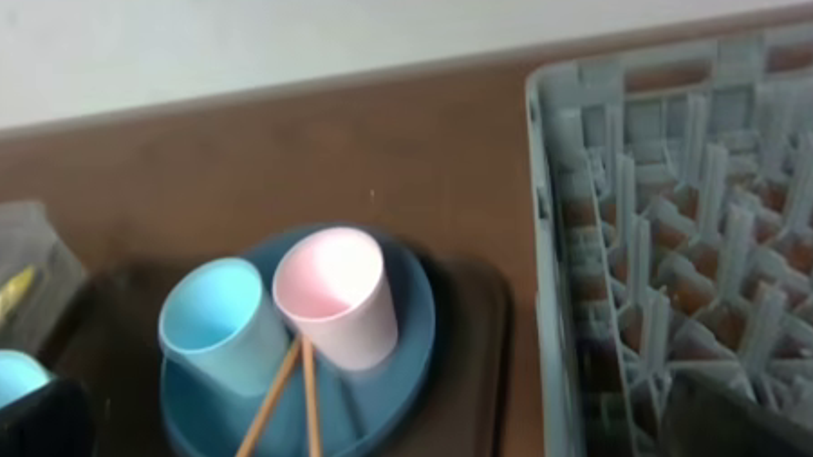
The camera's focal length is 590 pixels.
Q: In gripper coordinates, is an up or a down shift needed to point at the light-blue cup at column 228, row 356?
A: Down
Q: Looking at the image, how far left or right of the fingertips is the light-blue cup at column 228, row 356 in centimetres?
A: Left: 8.9 centimetres
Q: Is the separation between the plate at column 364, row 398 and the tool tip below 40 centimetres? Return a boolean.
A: True
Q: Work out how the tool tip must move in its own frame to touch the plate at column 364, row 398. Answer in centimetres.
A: Left: 0.3 centimetres, down: 21.7 centimetres, forward: 24.3 centimetres
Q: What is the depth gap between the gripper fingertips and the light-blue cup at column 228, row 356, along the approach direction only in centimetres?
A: 23.1 centimetres
